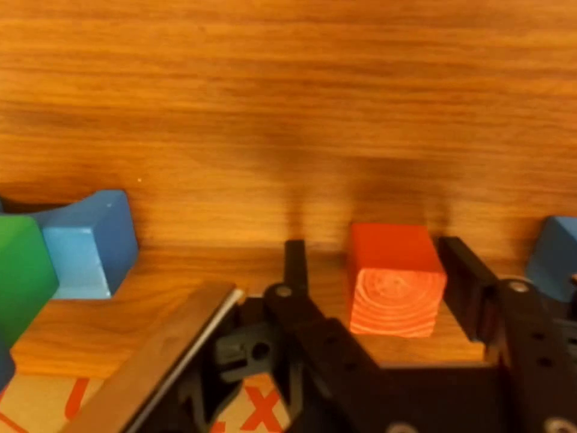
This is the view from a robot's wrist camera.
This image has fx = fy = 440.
the orange block at (396,294) depth estimate	147 mm.
point (427,124) depth from viewpoint	151 mm.
point (178,370) z distance from camera	93 mm.
